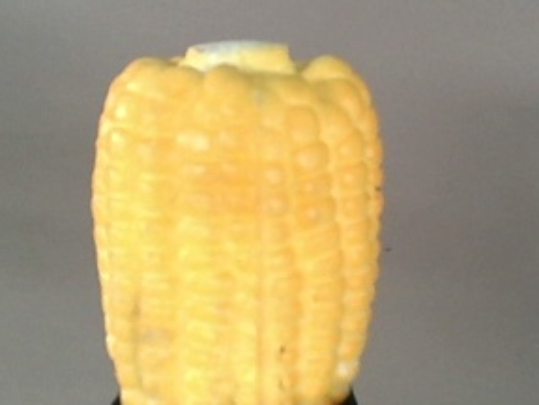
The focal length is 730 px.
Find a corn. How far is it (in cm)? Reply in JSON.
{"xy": [240, 171], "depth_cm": 11.5}
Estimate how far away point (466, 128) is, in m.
0.447
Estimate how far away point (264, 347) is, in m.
0.119
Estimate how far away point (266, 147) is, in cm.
11.5
